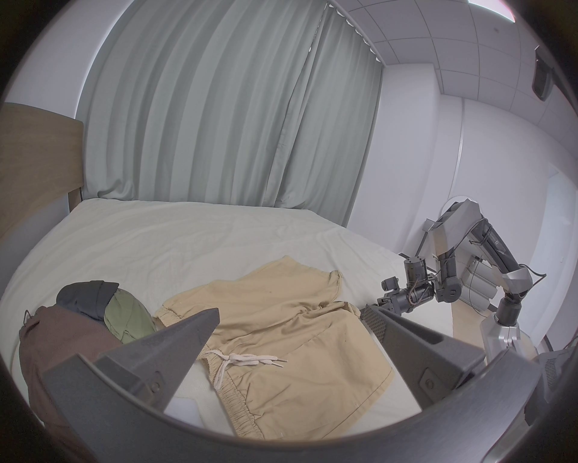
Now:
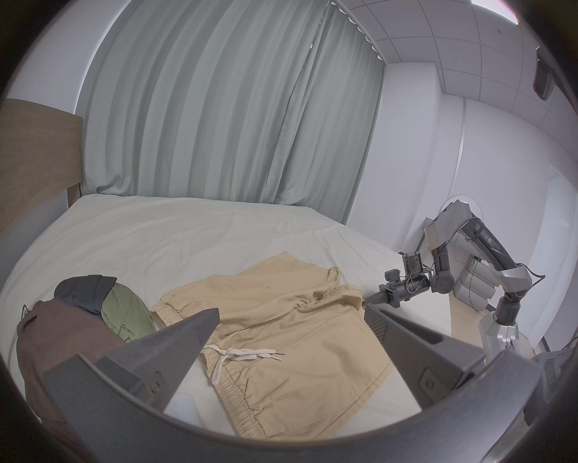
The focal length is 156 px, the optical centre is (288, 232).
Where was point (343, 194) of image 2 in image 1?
[343, 196]
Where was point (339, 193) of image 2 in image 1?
[339, 196]
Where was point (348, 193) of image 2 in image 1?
[348, 195]
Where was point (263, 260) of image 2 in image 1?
[264, 264]
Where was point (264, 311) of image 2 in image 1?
[266, 316]
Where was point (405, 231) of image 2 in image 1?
[406, 232]
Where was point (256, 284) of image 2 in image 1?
[257, 289]
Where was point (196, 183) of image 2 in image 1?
[197, 187]
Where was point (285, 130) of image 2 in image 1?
[285, 133]
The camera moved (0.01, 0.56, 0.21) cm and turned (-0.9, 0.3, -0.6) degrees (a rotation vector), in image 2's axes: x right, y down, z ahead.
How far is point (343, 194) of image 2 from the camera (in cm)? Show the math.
Match in image 1: (343, 196)
Lens distortion: small
Corrected for the turn = (343, 196) rotated by (0.9, -0.3, 0.6) degrees = (343, 194)
Disparity in x = 343 - 343 = 0 px, too small to triangulate
Depth by eye ≈ 198.7 cm
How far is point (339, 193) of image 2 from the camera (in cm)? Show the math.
Match in image 1: (339, 196)
Lens distortion: small
Corrected for the turn = (339, 196) rotated by (0.9, -0.3, 0.6) degrees = (339, 194)
Disparity in y = 194 - 193 = 1 px, too small to triangulate
Depth by eye ≈ 195.0 cm
